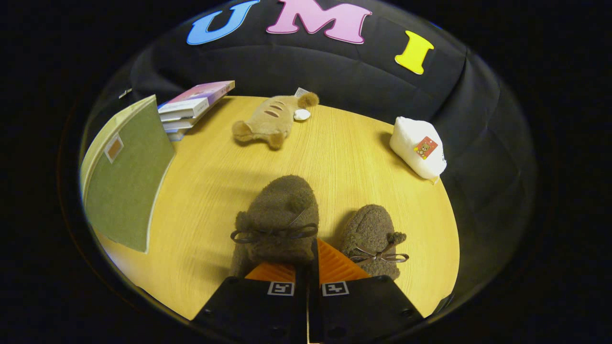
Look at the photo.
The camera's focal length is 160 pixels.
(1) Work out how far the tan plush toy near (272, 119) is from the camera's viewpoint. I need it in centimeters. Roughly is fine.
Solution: Looks like 31 cm.
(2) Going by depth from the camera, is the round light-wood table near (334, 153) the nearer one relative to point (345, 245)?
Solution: no
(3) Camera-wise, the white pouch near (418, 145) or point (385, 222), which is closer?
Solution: Point (385, 222) is in front.
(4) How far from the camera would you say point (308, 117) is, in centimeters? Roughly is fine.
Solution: Roughly 40 cm.
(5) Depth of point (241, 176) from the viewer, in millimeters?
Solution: It's 273 mm away.
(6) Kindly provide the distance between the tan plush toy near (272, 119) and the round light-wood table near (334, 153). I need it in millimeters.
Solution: My estimate is 163 mm.
